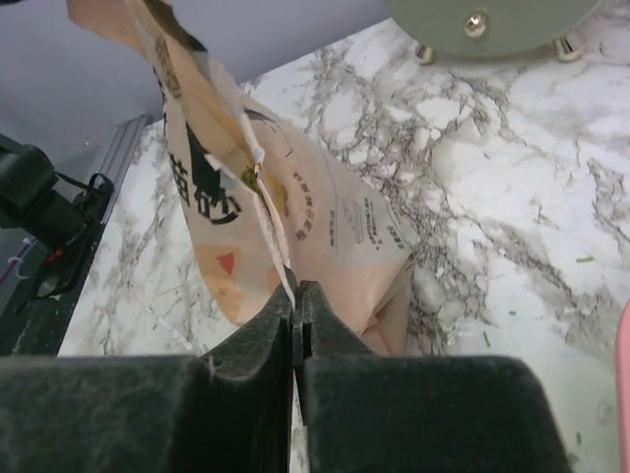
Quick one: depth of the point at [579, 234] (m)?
0.272 meters.
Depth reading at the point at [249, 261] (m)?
0.190 meters.
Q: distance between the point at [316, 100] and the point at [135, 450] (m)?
0.530 meters.
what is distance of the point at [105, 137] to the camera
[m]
0.728 meters.
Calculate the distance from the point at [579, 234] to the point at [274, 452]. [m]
0.286 meters.
